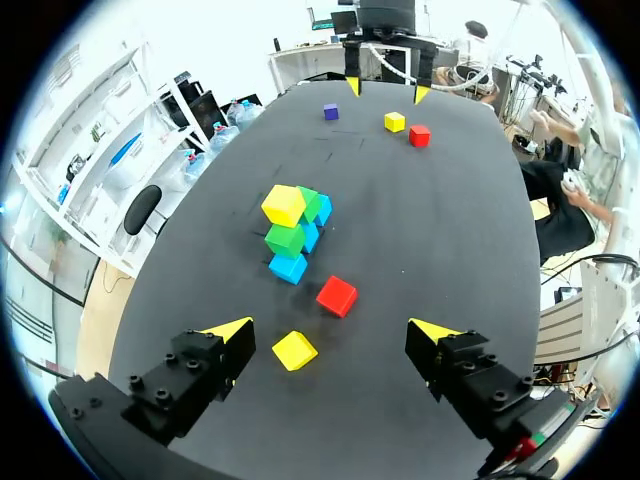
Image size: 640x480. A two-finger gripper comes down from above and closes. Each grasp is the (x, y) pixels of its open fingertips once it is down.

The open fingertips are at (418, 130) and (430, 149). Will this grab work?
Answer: Yes

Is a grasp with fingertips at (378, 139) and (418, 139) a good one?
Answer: No

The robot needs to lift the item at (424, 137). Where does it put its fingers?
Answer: [[398, 138], [436, 140]]

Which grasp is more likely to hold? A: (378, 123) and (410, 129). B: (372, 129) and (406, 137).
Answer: A

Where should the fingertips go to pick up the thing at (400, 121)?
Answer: [[383, 127], [405, 123]]

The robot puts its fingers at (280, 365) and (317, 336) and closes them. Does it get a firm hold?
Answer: Yes

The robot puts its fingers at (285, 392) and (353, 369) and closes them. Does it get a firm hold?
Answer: No

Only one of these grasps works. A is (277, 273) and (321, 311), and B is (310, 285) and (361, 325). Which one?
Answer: B

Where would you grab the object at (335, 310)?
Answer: [[318, 288], [359, 312]]

